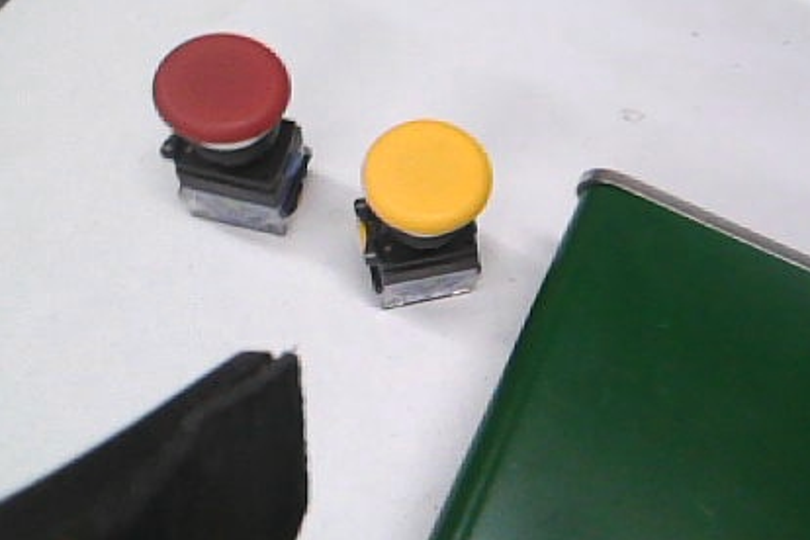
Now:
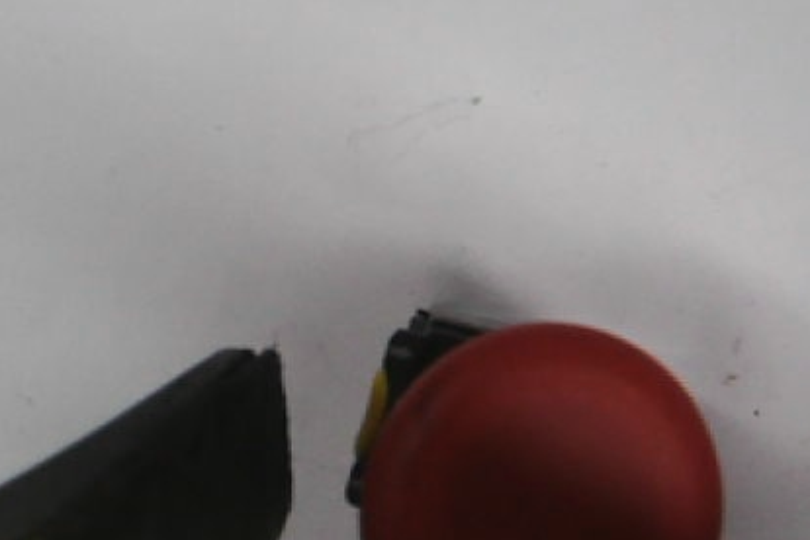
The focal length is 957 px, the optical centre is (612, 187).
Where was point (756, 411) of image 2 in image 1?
hidden
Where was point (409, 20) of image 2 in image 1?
[218, 28]
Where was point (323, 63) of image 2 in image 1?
[173, 44]
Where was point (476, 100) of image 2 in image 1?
hidden
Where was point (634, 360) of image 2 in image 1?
[257, 42]
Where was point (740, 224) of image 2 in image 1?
[387, 116]
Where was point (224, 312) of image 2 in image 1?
[113, 146]
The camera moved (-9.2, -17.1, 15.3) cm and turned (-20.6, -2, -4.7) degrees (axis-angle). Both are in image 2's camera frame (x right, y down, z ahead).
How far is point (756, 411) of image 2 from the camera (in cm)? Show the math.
Match in image 1: hidden, so can't triangulate
Estimated depth ≈ 18.5 cm
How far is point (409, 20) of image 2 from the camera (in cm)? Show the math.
Match in image 1: (218, 28)
Lens distortion: small
With the camera's turn undone = (218, 28) rotated by (20.6, 2, 4.7) degrees = (234, -398)
Shift in y = -398 − 20 = -418 px
Pixels from centre = -398 − 187 = -585 px
Depth = (focal length × move down − pixels from centre × move ahead) ÷ shift = (957 × (-17.1) − (-585) × 15.3) ÷ (-418) = (-16364.7 − (-8950.5)) ÷ (-418) = -7414.2 ÷ (-418) = 17.7 cm
